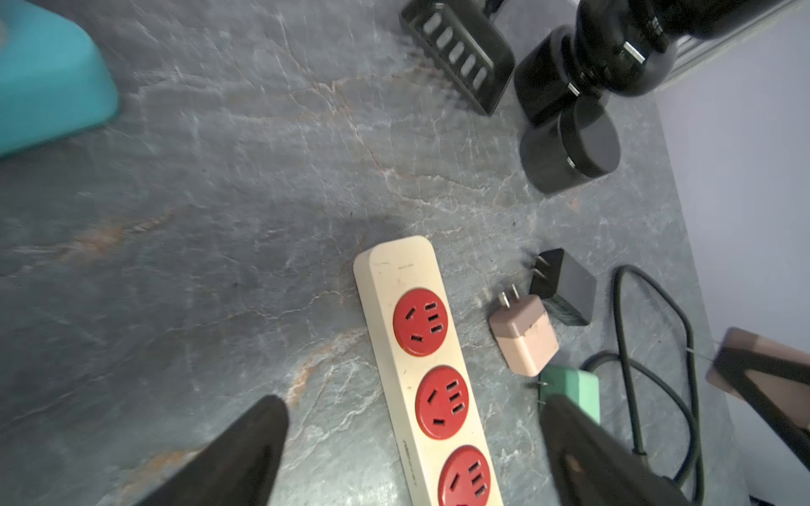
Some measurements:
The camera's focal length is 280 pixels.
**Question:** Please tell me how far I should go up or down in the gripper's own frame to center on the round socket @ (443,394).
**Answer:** 5.4 cm down

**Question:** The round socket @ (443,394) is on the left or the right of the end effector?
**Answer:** Right

